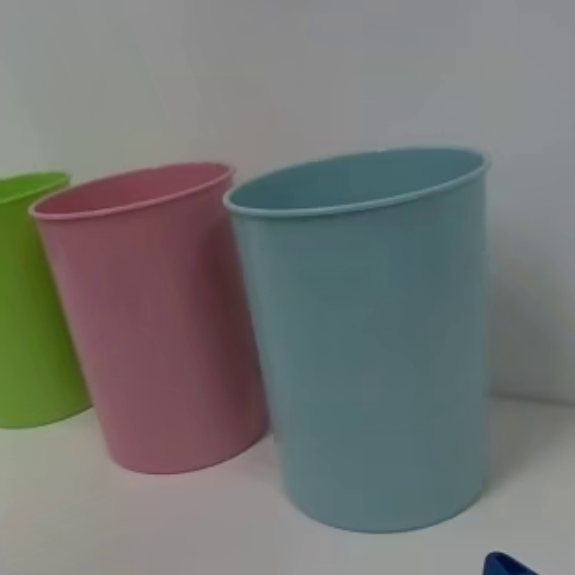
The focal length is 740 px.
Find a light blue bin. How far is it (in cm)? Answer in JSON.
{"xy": [367, 309], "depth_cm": 41.5}
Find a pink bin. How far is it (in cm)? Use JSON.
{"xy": [149, 289], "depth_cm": 53.3}
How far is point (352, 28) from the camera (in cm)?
55.4
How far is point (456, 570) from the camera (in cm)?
44.2
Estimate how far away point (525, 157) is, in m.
0.522
